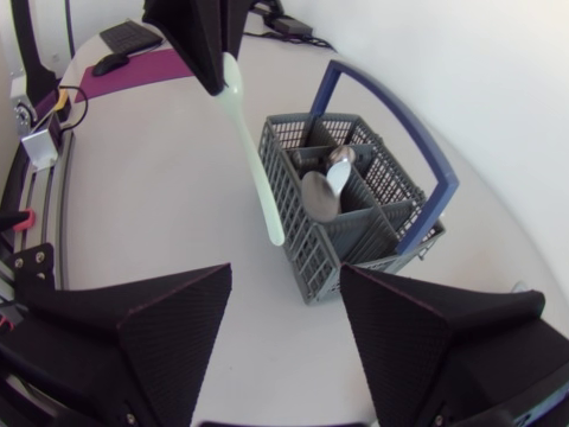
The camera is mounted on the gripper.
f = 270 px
depth at the point at column 273, row 95 ... 23.5 in
more remote of the point at column 247, row 56 and the point at column 179, row 50 ... the point at column 247, row 56
depth of the point at column 80, row 62 ... 24.4 in
the point at column 448, row 106 distance from lens ... 24.1 in
depth to the point at column 453, row 178 ... 6.9 in
the point at column 452, row 16 distance from lens ... 18.7 in
the point at column 273, row 95 ↔ the point at column 453, row 178 distance ... 20.3 in
